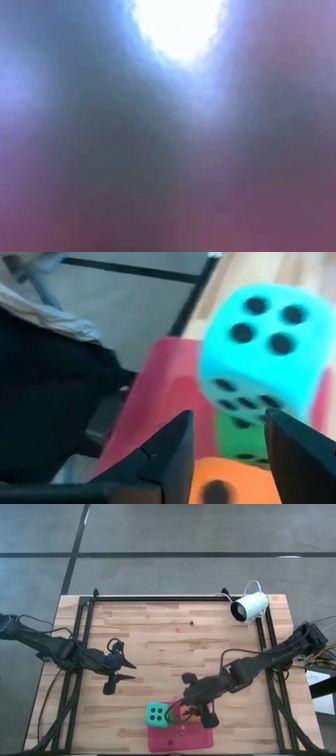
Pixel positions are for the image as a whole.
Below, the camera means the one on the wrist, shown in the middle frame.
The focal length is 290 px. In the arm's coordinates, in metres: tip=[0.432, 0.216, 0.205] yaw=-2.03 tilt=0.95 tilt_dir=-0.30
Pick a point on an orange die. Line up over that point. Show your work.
Orange die: pixel (231, 503)
Where the gripper would land: (248, 462)
Error right in the picture ≈ -0.009 m
Error up in the picture ≈ -0.019 m
Picture right, in the arm's axes = (cos(yaw), sin(yaw)) = (cos(-2.03), sin(-2.03)) = (-0.443, -0.896)
Picture up, in the arm's axes = (-sin(yaw), cos(yaw)) = (0.896, -0.443)
Move = error right × picture right + error up × picture up = -0.009 × (-0.443, -0.896) + (-0.019) × (0.896, -0.443) = (-0.013, 0.016) m
Goal = tip + move = (0.432, 0.216) + (-0.013, 0.016) = (0.419, 0.232) m
Distance to move = √((-0.013)² + 0.016²) = 0.021 m
Already lined up (within 0.02 m)? 0.021 ≥ 0.02, so no
